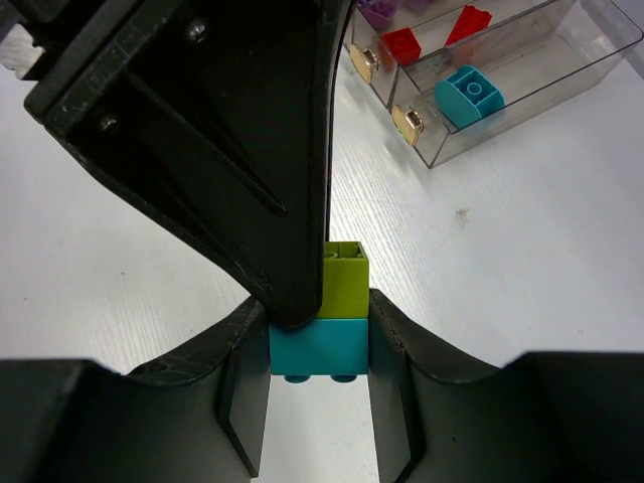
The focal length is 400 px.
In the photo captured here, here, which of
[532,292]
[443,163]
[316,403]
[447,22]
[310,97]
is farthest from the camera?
[447,22]

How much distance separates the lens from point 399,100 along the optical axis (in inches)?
14.68

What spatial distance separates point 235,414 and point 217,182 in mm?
54

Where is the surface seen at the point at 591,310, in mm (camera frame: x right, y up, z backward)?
(238, -62, -343)

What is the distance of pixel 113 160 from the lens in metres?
0.09

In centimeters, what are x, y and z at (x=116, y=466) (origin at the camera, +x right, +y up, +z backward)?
(-2.2, -2.5, -4.3)

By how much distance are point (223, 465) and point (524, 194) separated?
382mm

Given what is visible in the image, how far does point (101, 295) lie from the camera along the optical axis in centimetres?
35.0

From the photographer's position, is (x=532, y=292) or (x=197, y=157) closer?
(x=197, y=157)

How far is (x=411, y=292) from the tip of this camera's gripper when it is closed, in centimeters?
21.7

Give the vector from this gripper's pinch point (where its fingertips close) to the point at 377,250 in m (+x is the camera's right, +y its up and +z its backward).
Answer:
(0.054, 0.012, -0.212)

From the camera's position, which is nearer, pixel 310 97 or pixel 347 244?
pixel 310 97

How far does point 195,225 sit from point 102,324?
0.29 meters

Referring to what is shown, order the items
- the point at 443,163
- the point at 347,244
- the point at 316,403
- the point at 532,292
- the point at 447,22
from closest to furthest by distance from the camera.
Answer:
the point at 347,244
the point at 316,403
the point at 532,292
the point at 443,163
the point at 447,22

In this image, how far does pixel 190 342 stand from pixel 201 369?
0.02 meters

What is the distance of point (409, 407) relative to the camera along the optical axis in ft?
0.22

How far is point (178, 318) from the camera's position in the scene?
34.3 centimetres

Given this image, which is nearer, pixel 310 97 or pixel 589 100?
pixel 310 97

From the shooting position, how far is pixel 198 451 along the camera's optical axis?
0.206ft

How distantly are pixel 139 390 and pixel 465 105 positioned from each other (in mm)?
384

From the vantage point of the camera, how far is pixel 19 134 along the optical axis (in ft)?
1.32

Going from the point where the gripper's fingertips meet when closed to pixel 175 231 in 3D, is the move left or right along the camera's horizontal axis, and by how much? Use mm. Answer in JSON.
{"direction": "left", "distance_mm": 37}

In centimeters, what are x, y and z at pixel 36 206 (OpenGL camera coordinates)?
(-27.2, 3.2, -37.8)

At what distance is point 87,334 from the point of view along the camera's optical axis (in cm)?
34.0

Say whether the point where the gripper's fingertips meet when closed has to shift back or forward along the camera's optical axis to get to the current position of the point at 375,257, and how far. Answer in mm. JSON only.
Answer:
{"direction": "forward", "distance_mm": 210}

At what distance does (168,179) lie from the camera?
0.327ft

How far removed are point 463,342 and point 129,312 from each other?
0.29m
